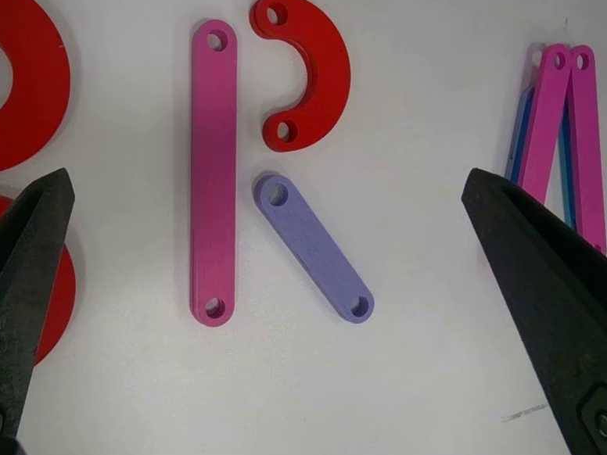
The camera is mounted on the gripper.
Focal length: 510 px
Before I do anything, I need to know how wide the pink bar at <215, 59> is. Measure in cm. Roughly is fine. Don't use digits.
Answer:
two centimetres
